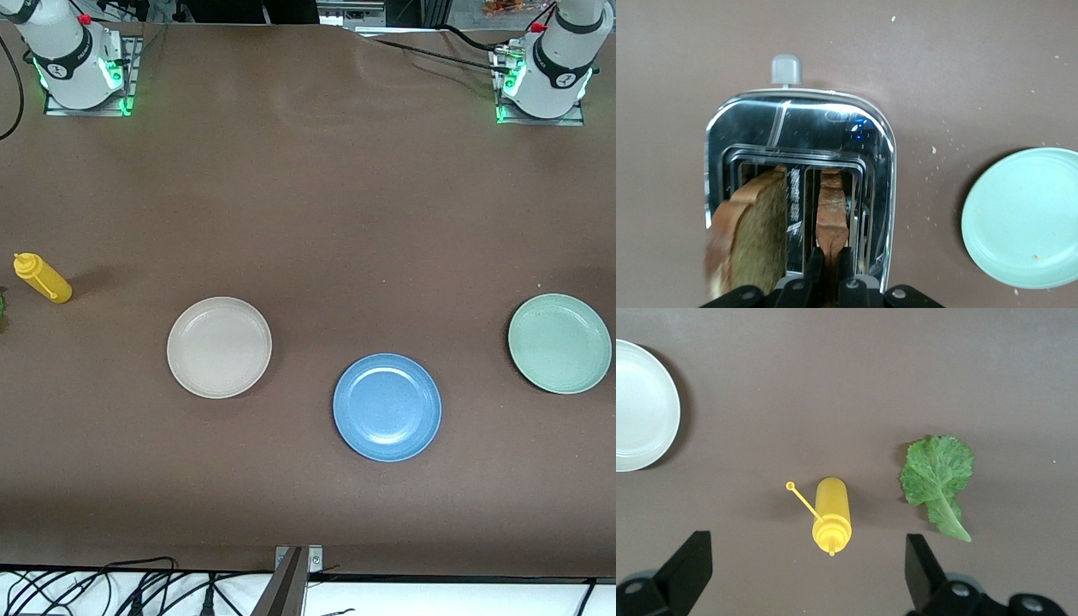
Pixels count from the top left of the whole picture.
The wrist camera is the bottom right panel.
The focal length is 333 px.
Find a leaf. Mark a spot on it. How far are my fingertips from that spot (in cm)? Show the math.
Where the fingertips would meet: at (811, 541), depth ~ 16.4 cm
Leaf: at (939, 478), depth ~ 51.2 cm
Forward = object depth - fingertip depth = 51.2 - 16.4 = 34.8 cm
Right of the fingertips ~ 17.5 cm
Down from the fingertips ~ 3.0 cm
Straight-line distance = sqrt(forward**2 + right**2 + down**2) = sqrt(34.8**2 + 17.5**2 + 3.0**2) = 39.1 cm
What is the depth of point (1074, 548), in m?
0.557
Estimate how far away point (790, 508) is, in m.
0.540
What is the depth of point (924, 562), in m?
0.121
